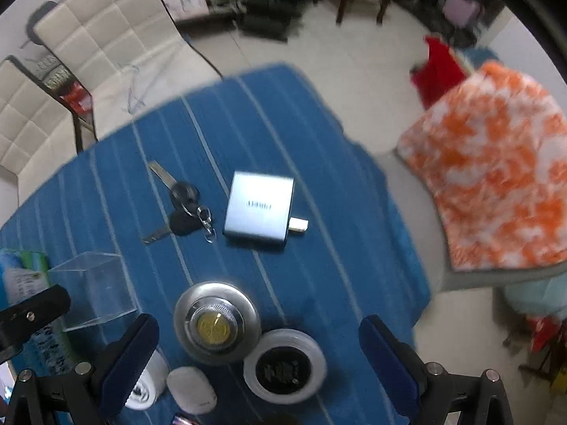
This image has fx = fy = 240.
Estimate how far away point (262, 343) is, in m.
0.194
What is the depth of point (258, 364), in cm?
19.2
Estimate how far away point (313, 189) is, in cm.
22.1
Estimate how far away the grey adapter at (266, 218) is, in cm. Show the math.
Actual size ≈ 5.6 cm
Edge pixels: (263, 241), (272, 176)
Size in pixels = √((272 − 263)² + (241 − 176)²) = 66 px
Depth = focal length × actual size / size in pixels = 240 × 5.6 / 66 = 20.4 cm
